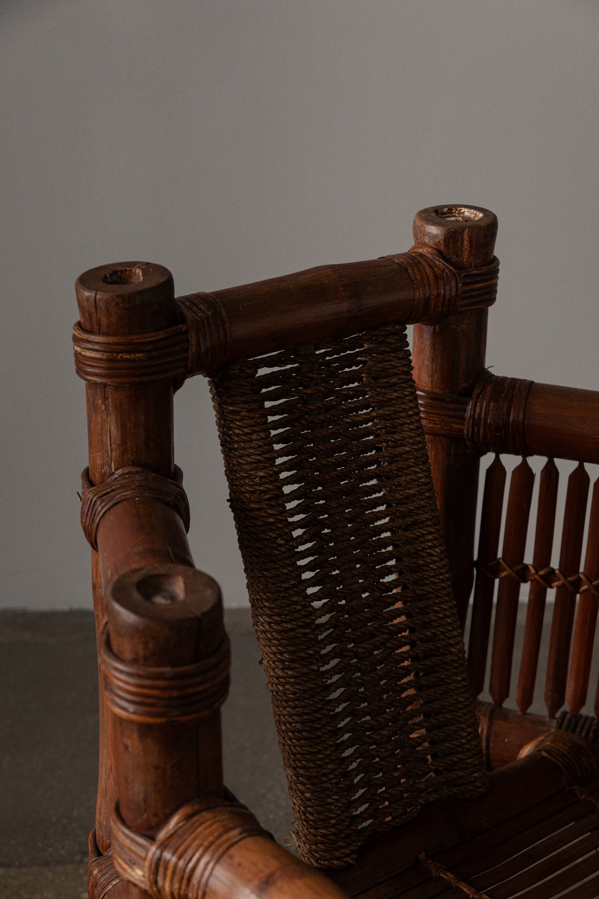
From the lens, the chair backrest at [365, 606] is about 1.33m away.
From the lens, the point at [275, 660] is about 1.27m away.
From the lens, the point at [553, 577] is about 1.47m away.
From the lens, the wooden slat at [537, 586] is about 1.48m away.
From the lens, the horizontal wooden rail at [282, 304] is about 1.24m away.
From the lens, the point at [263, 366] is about 1.26m away.
